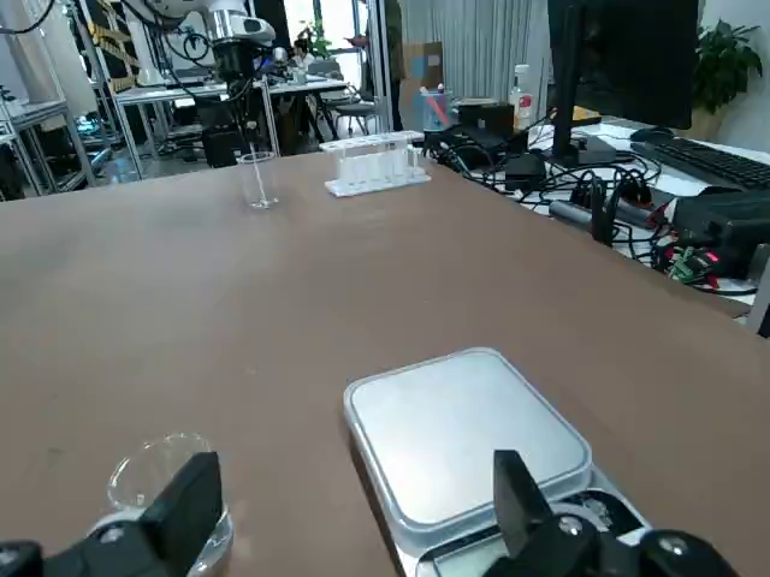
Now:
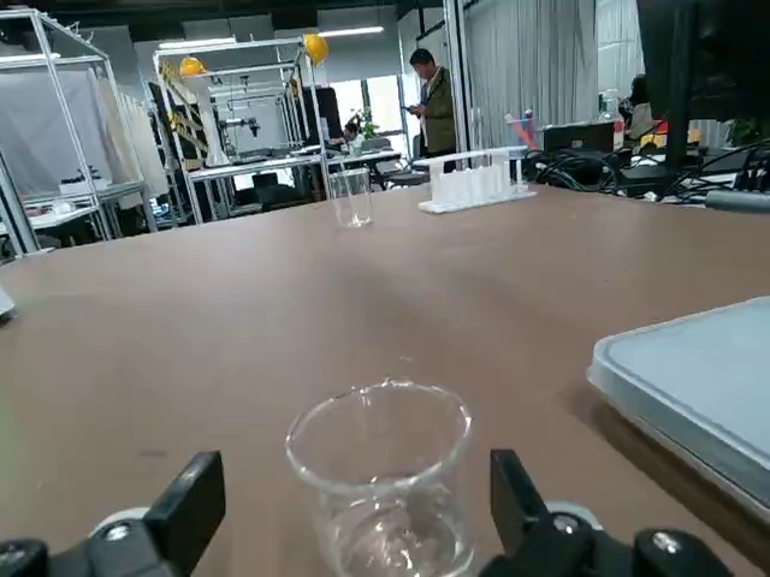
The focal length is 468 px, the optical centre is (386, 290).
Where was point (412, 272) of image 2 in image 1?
[290, 274]
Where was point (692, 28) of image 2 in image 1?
[579, 28]
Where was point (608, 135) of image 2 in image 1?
[509, 117]
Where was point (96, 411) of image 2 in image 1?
[15, 412]
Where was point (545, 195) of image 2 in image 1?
[436, 182]
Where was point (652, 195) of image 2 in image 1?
[519, 193]
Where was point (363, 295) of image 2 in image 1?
[243, 299]
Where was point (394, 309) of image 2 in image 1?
[261, 318]
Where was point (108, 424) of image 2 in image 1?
[25, 424]
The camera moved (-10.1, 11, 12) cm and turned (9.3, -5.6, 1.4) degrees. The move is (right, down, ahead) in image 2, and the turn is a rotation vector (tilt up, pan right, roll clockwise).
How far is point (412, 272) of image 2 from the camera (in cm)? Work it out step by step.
Same point in image 1: (290, 274)
Lens distortion: small
Without the rotation = (290, 274) rotated by (-9.3, 5.6, -1.4) degrees = (337, 352)
Disparity in y = 352 - 272 = 80 px
Pixels from centre = 352 - 290 = 62 px
Depth = (focal length * move down - pixels from centre * move ahead) / disparity = (468 * 11 - 62 * 12) / 80 = (5148 - 744) / 80 = 4404 / 80 = 55.0 cm
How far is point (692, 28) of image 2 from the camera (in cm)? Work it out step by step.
Same point in image 1: (579, 28)
Lens distortion: small
Without the rotation = (579, 28) rotated by (-9.3, 5.6, -1.4) degrees = (612, 106)
Disparity in x = 612 - 692 = -80 px
Pixels from centre = 612 - 386 = 226 px
Depth = (focal length * move right - pixels from centre * move ahead) / disparity = (468 * (-10.1) - 226 * 12) / (-80) = (-4726.8 - 2712) / (-80) = -7438.8 / (-80) = 93.0 cm
